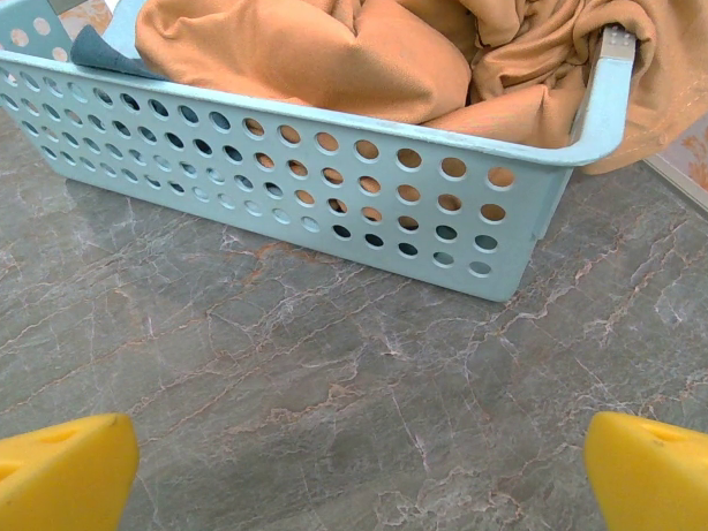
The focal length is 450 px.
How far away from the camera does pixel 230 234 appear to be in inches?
9.04

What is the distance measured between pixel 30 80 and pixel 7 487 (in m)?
0.20

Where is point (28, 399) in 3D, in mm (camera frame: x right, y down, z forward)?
(-129, 53, 178)

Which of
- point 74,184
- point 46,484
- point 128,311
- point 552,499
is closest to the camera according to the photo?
point 46,484

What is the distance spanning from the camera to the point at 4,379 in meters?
0.18

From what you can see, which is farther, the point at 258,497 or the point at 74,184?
the point at 74,184

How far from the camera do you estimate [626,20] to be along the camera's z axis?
16.2 cm

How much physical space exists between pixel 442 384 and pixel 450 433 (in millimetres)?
19

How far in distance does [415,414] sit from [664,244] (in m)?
0.14

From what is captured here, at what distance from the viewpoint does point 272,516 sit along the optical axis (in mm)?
146

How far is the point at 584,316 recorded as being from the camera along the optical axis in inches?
7.32

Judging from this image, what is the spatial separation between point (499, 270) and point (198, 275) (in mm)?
136

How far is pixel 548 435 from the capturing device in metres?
0.16

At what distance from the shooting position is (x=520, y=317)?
7.38 inches

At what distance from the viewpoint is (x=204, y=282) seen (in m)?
0.21

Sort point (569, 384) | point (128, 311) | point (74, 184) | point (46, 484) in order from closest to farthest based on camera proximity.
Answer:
point (46, 484)
point (569, 384)
point (128, 311)
point (74, 184)

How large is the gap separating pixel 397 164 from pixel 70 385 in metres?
0.16

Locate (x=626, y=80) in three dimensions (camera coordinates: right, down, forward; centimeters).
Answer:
(8.9, -6.1, 14.5)

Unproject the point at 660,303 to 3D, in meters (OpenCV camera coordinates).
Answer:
(0.129, 0.016, 0.187)

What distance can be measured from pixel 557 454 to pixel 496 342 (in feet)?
0.15

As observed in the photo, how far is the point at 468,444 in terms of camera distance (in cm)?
15.6

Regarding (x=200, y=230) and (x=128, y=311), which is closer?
(x=128, y=311)
